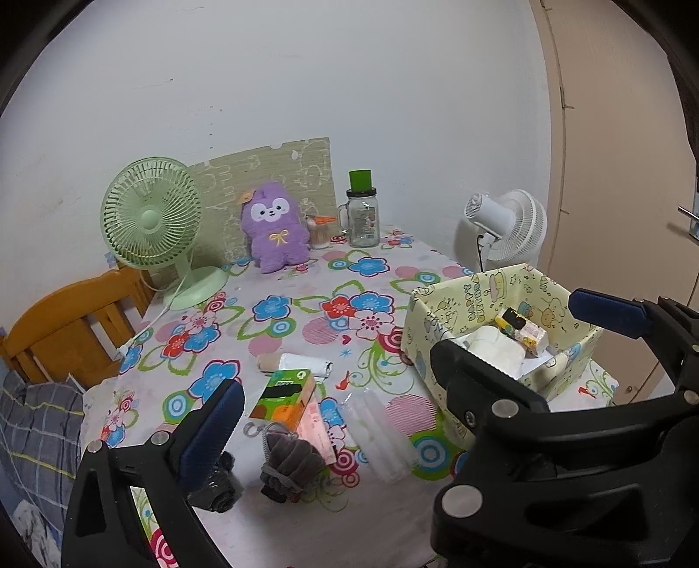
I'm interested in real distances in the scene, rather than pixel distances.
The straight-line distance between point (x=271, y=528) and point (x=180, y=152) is 74.0 cm.
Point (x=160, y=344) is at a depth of 40.2 cm.
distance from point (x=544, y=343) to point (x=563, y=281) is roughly 109.4 cm
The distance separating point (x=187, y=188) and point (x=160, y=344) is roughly 28.7 cm.
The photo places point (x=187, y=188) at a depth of 38.3 cm.
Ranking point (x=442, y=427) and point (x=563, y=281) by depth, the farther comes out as point (x=563, y=281).
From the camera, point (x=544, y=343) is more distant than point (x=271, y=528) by 10.2 cm.
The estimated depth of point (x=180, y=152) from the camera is 47.9 cm.
